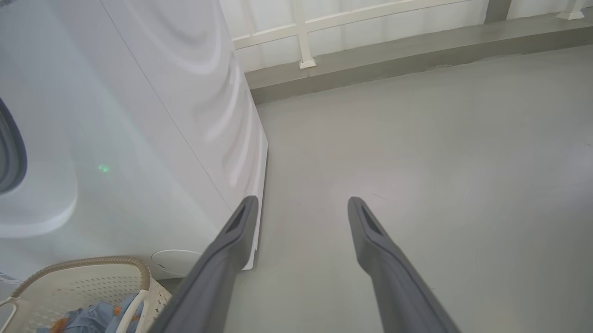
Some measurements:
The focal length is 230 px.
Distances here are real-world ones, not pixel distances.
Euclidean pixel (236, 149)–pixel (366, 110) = 553 mm
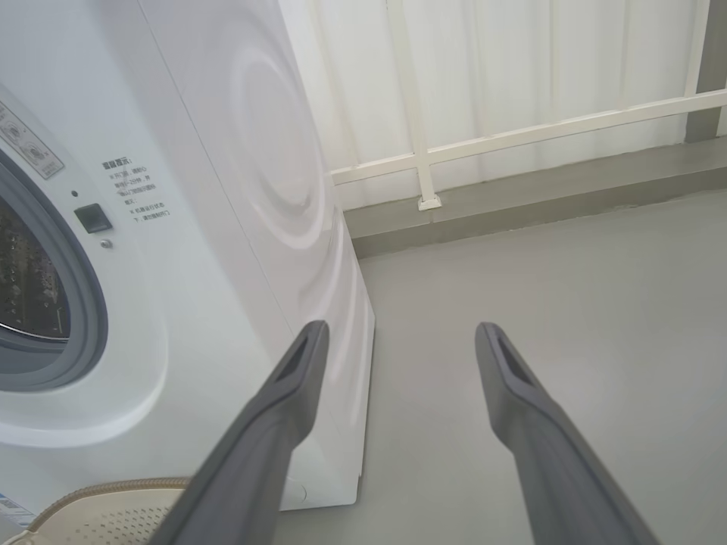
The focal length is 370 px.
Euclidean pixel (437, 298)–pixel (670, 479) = 569 mm
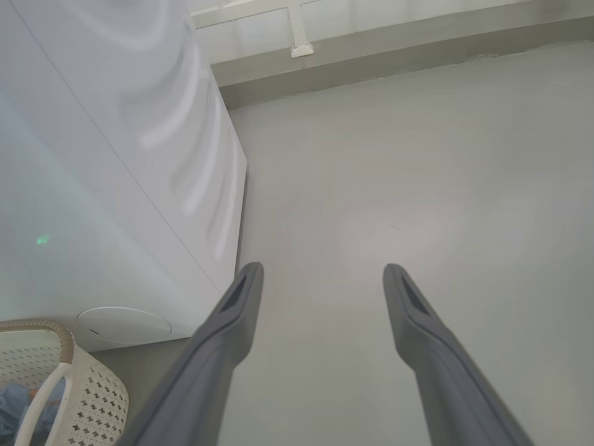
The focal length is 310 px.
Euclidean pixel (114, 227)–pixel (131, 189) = 40 mm
